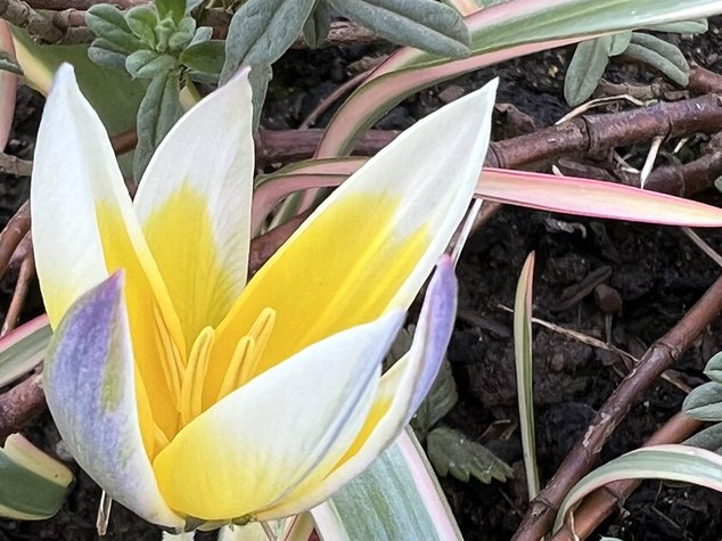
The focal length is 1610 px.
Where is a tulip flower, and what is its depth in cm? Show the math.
Location: (223, 337)
Opposite edges: (47, 378), (469, 202)
Size in the image = √((469 − 47)² + (378 − 202)²) = 457 px
Real size ≈ 5.6 cm
Depth = focal length × real size ÷ size in the image = 1610 × 5.6 ÷ 457 = 19.7 cm
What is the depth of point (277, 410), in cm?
17.8
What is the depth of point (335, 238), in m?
0.205
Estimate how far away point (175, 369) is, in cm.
20.9
